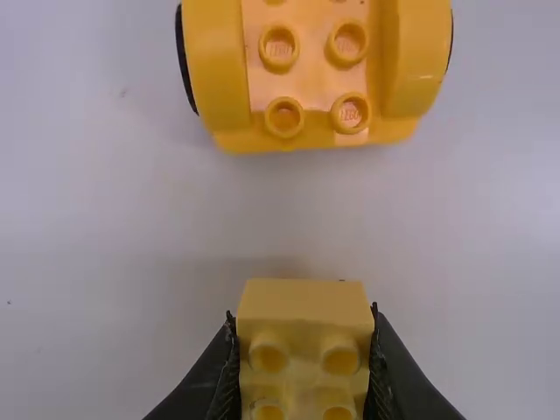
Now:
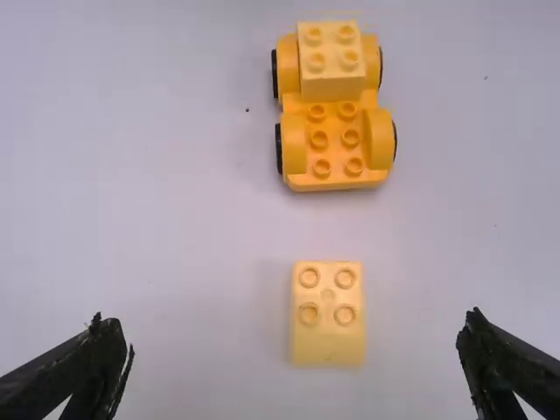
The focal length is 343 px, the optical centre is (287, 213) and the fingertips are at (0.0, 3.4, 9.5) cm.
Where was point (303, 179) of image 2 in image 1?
[242, 143]
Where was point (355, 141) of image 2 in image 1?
[357, 53]
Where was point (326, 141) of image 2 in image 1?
[293, 50]
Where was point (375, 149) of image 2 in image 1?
[402, 74]
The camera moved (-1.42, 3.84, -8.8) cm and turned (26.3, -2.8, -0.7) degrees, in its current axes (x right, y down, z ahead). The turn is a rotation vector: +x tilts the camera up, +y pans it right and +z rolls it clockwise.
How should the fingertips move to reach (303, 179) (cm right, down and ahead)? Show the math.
In image 1: (242, 143)
Lens distortion: small
Corrected for the turn = (242, 143) rotated by (-26.3, 2.8, 0.7) degrees = (259, 303)
Disparity in y = 303 − 179 = 124 px
Pixels from centre = 303 − 213 = 90 px
Depth = (focal length × move down − pixels from centre × move ahead) / disparity = (343 × 3.84 − 90 × (-8.8)) / 124 = (1317.12 − (-792)) / 124 = 2109.12 / 124 = 17.0 cm
Right of the camera = (x − centre x) × depth / focal length = (303 − 287) × 17.0 / 343 = 0.8 cm
Down from the camera = (y − centre y) × depth / focal length = (179 − 213) × 17.0 / 343 = -1.7 cm
Offset = (right, down, depth) − fingertips = (0.8, -1.7, 17.0) − (0.0, 3.4, 9.5) = (0.8, -5.1, 7.5) cm
Between the fingers? no
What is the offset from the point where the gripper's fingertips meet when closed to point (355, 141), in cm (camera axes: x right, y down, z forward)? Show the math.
In image 1: (357, 53)
Lens distortion: small
Corrected for the turn = (357, 53) rotated by (-26.3, 2.8, 0.7) degrees = (368, 221)
Disparity in y = 221 − 141 = 80 px
Pixels from centre = 221 − 213 = 8 px
Depth = (focal length × move down − pixels from centre × move ahead) / disparity = (343 × 3.84 − 8 × (-8.8)) / 80 = (1317.12 − (-70.4)) / 80 = 1387.52 / 80 = 17.3 cm
Right of the camera = (x − centre x) × depth / focal length = (355 − 287) × 17.3 / 343 = 3.4 cm
Down from the camera = (y − centre y) × depth / focal length = (141 − 213) × 17.3 / 343 = -3.6 cm
Offset = (right, down, depth) − fingertips = (3.4, -3.6, 17.3) − (0.0, 3.4, 9.5) = (3.4, -7.0, 7.8) cm
Between the fingers? no
